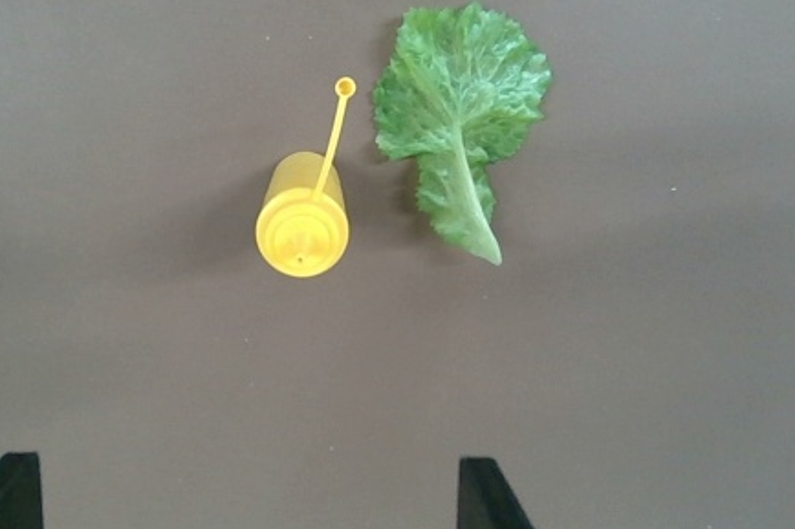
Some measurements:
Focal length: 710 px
### Is the pointing axis of your fingers within 1.9 cm of the yellow squeeze bottle at (x=304, y=216)?
no

### which direction should the robot hand go, and how much, to face the green lettuce leaf at (x=464, y=85) straight on
Use cm. Leave out the unit. Use signs: + is right and up.
12.0, 10.9

### How far forward, along the gripper's axis, is the yellow squeeze bottle at (x=304, y=216) from the tips of the jaws? Use cm. Leave out the unit.
19.3

### How far ahead of the fingertips is the green lettuce leaf at (x=464, y=85), measured along the gripper's pointing direction? Use cm. Leave out the unit.
31.6

